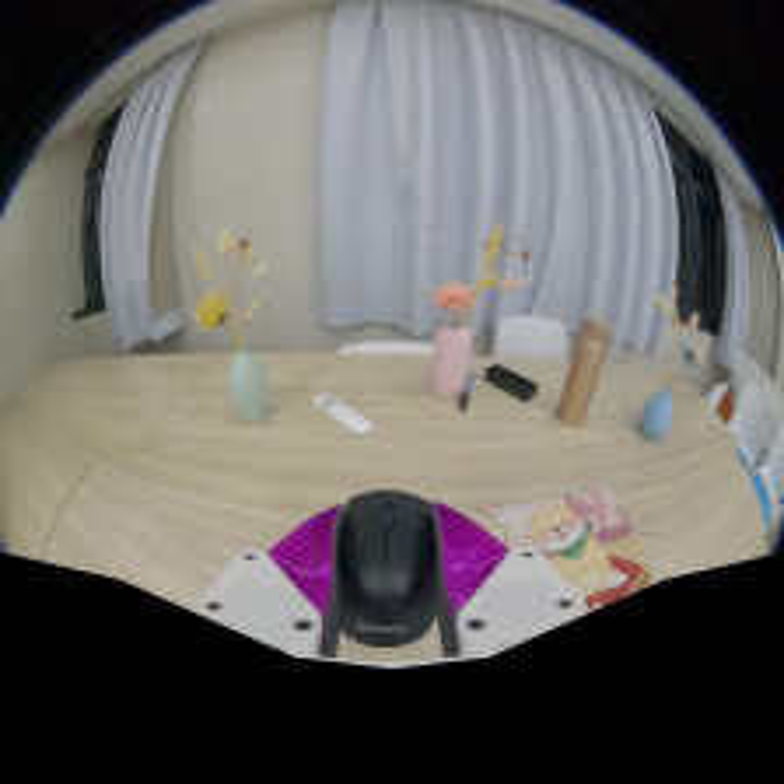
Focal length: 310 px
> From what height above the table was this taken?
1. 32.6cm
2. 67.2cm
1
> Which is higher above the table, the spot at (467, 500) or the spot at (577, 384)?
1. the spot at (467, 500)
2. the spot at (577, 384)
2
